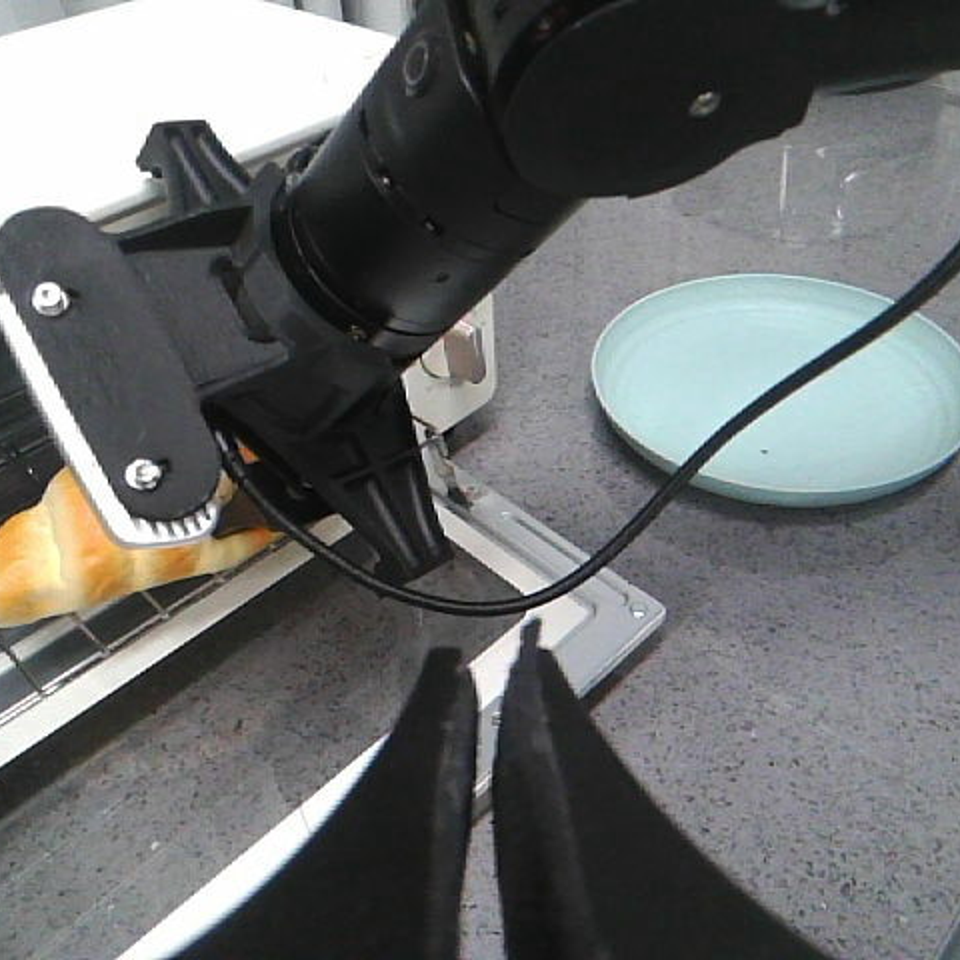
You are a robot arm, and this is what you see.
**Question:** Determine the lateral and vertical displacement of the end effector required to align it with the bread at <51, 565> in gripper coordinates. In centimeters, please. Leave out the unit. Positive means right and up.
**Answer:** [-14.9, -9.0]

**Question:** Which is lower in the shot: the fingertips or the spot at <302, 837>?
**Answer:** the spot at <302, 837>

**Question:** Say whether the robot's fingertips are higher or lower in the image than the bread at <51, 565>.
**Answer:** lower

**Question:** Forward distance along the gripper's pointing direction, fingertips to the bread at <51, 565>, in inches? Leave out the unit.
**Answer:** 8.4

